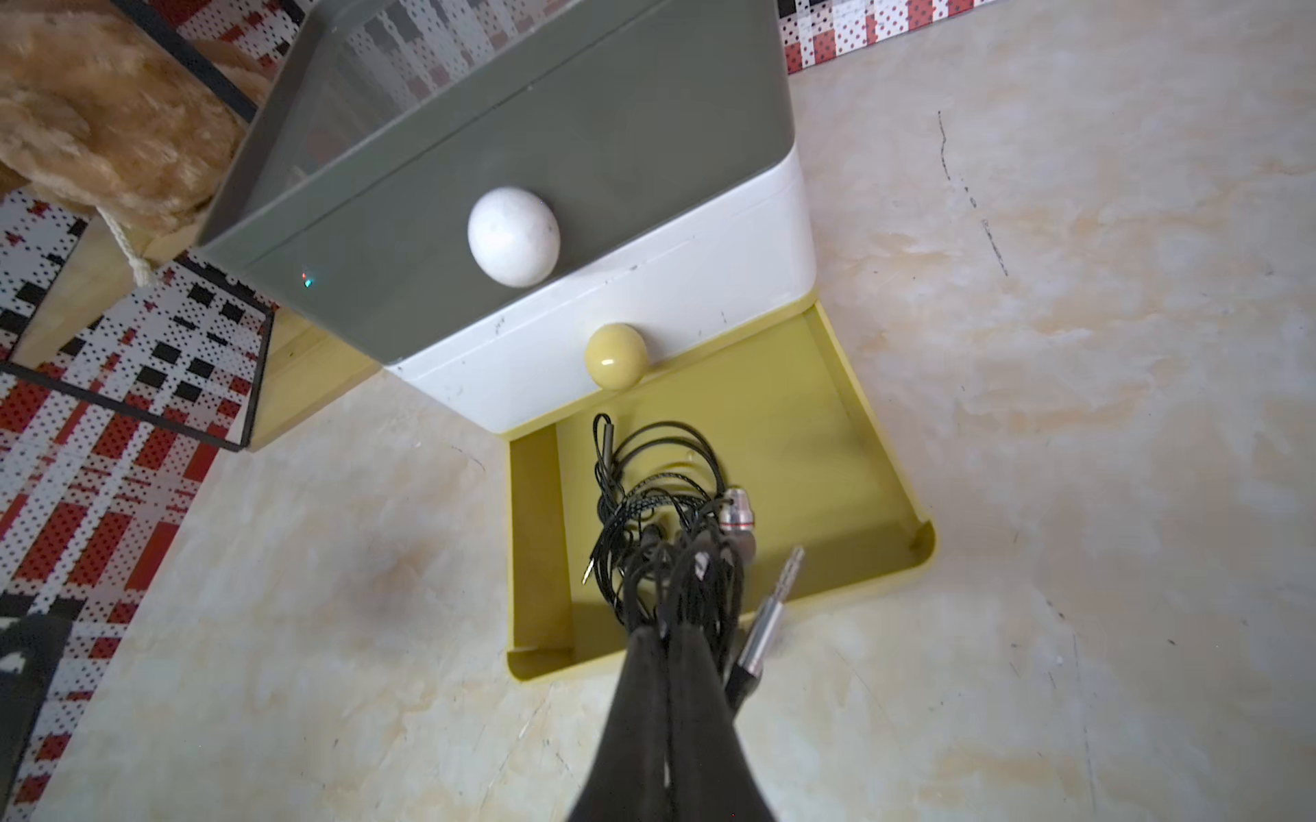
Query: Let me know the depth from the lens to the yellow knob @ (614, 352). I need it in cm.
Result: 20.3 centimeters
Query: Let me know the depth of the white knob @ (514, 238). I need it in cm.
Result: 14.5 centimeters
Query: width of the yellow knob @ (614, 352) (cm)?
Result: 2.7 centimeters
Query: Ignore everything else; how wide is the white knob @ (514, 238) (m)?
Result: 0.029 meters
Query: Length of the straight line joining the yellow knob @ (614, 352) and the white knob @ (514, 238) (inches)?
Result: 2.7 inches
